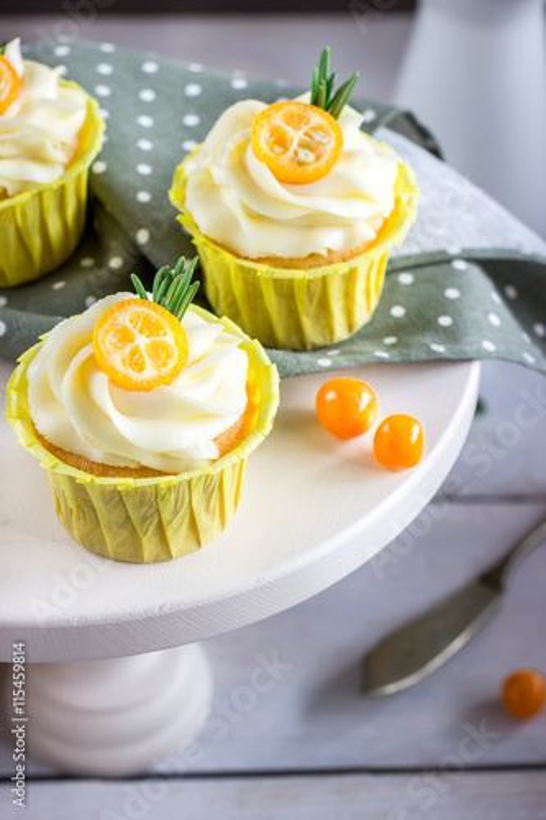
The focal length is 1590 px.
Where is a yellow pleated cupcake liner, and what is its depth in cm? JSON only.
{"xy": [300, 289], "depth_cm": 47.2}
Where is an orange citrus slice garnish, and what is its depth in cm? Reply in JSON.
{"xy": [140, 345], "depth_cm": 41.0}
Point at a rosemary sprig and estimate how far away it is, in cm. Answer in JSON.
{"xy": [328, 87], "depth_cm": 47.4}
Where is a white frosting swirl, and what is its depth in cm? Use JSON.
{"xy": [136, 412], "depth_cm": 41.6}
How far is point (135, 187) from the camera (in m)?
0.51
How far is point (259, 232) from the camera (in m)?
0.47
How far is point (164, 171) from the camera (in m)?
0.52
